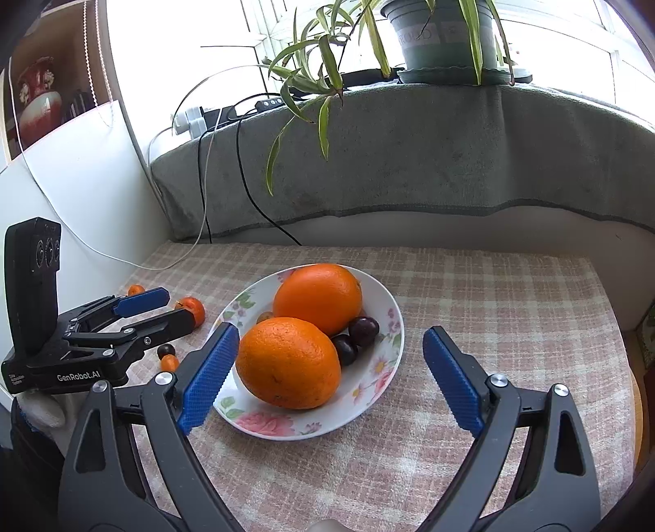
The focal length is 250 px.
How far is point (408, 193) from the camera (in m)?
0.290
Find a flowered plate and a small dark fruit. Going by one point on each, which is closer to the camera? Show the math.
Flowered plate: at (364, 379), depth ≈ 16.5 cm
Small dark fruit: at (362, 329), depth ≈ 18.7 cm
Depths: 16.5 < 18.7
Answer: flowered plate
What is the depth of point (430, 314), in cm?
22.1
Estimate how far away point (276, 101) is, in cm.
34.9
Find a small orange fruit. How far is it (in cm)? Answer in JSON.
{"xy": [287, 362], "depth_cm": 13.7}
